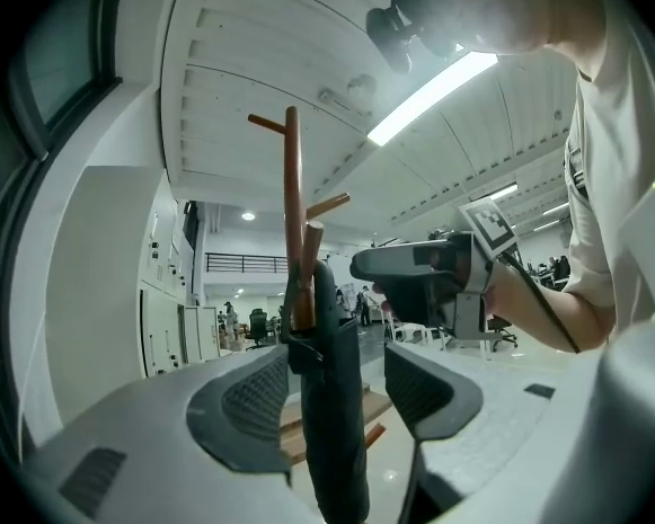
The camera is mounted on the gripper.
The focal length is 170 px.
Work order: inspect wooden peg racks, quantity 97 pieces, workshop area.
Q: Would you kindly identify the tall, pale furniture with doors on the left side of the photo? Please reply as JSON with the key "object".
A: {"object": "cabinet"}
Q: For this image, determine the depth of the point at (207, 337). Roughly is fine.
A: 4 feet
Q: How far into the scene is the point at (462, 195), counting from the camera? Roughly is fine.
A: 8 feet
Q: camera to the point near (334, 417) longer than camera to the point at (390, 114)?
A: nope
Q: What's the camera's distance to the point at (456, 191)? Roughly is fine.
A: 8 feet
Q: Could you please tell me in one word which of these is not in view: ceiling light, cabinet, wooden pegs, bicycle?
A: Bicycle
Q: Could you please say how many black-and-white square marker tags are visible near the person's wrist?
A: Just one
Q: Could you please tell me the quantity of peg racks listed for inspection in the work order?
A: 97 pieces
